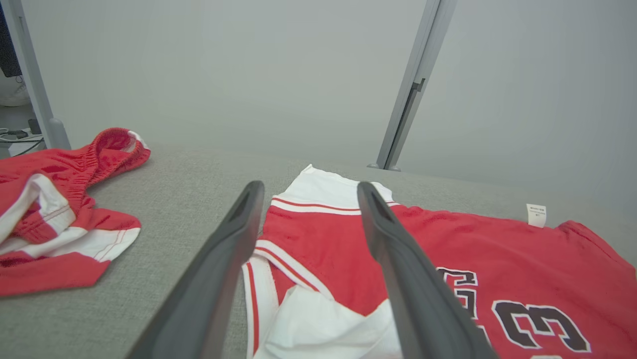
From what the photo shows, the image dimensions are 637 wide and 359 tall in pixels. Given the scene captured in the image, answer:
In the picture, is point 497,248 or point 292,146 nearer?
point 497,248

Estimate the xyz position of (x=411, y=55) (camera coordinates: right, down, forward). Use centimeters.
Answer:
(22.8, -29.2, 59.7)

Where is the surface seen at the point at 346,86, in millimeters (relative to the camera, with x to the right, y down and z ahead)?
(71, -226, 634)

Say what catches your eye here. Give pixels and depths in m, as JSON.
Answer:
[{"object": "crumpled garment", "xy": [54, 200], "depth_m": 0.193}]

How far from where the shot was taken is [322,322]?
0.157 metres

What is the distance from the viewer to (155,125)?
2.238 feet

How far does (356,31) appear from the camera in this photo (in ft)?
1.873

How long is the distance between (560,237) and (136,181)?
0.558 metres

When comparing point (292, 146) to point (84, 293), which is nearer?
point (84, 293)

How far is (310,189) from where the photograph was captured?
332 mm

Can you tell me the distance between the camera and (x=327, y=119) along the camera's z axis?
677 millimetres

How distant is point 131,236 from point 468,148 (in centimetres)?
81.1

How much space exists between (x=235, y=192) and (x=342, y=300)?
18.3 centimetres

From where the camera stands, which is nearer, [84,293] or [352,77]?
[84,293]

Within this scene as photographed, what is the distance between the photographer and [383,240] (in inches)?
3.01

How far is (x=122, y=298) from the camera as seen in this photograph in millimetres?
174

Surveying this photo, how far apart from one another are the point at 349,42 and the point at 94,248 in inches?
23.67

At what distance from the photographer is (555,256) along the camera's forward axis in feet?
0.928
